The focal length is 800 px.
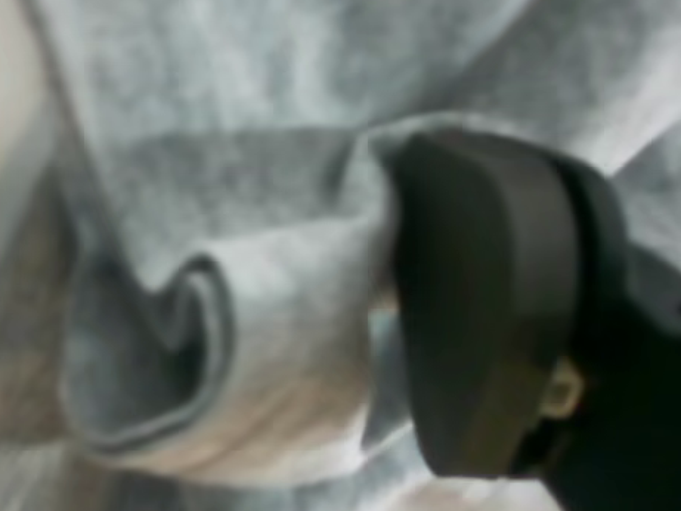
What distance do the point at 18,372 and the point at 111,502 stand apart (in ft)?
0.10

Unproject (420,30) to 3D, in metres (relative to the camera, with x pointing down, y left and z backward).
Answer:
(-0.033, -0.011, -0.120)

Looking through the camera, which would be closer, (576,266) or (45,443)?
(576,266)

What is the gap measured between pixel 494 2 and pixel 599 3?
15mm

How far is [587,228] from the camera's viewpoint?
82 millimetres

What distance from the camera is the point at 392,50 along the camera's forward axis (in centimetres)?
11.9

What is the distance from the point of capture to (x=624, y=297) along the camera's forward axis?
0.08 meters

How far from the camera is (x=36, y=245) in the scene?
0.405 ft

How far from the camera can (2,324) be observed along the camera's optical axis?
4.95 inches

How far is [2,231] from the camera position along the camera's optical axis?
12.1 cm

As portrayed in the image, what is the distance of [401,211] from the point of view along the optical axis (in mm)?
104

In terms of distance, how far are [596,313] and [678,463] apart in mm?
14

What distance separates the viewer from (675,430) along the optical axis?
0.251 feet

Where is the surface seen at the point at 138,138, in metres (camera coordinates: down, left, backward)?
(-0.016, 0.027, -0.104)

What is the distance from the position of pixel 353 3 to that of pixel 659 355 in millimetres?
64

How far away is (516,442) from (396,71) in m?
0.06

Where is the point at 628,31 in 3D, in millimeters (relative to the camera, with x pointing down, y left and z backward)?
(-32, -40, -124)

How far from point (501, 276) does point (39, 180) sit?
0.244 feet

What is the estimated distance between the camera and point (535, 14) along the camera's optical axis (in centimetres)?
12.5
